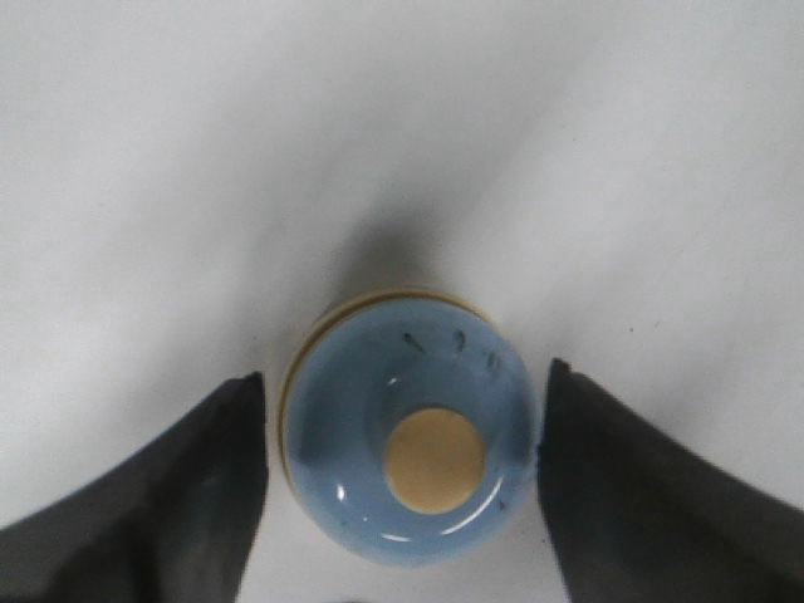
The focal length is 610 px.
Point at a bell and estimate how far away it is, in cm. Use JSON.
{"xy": [407, 434], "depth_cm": 11.6}
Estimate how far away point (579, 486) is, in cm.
9.9
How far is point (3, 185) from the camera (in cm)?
14.4
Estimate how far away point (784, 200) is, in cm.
16.9
